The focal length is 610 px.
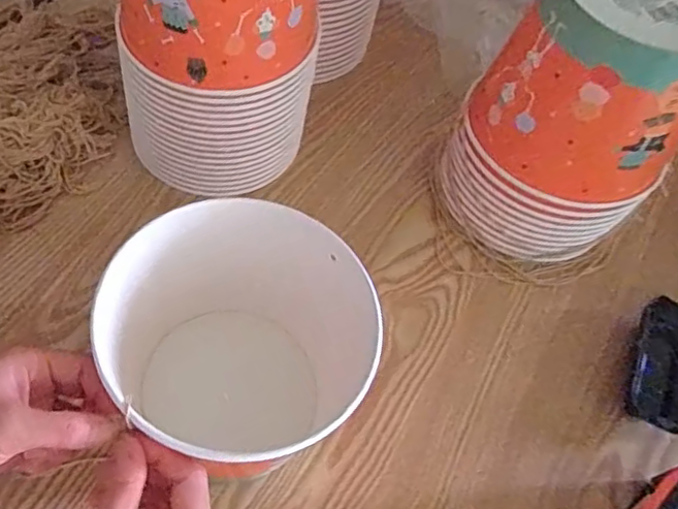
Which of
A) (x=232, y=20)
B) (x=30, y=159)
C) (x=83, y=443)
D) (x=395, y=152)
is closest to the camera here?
(x=83, y=443)

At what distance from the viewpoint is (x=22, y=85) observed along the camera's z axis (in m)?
0.535

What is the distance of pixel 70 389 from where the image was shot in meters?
0.324

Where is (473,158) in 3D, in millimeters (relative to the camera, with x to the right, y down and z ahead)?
(109, -81, 536)

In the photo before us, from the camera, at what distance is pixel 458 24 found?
2.187 ft

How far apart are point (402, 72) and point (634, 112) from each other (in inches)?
11.23

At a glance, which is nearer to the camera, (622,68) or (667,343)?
(622,68)

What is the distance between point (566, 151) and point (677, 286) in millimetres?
204

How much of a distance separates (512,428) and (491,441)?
0.020 meters

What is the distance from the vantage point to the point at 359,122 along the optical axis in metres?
0.630

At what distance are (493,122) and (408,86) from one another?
184 millimetres

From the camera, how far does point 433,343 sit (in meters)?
0.516

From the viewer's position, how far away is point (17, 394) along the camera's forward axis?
0.297 m

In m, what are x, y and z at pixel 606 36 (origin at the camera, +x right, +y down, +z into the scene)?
(0.166, -0.138, 0.418)

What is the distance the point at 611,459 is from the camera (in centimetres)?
48.9

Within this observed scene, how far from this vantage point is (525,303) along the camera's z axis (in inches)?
21.63

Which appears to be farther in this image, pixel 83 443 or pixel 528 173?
pixel 528 173

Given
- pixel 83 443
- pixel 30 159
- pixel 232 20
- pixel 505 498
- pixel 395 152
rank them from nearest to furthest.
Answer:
pixel 83 443, pixel 232 20, pixel 505 498, pixel 30 159, pixel 395 152

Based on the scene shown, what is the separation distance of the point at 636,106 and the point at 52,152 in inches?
17.96

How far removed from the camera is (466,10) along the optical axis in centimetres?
66.3

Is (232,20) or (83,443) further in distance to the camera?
(232,20)

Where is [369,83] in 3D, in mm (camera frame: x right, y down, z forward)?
(29, -180, 657)

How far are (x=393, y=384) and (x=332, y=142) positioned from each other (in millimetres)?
248
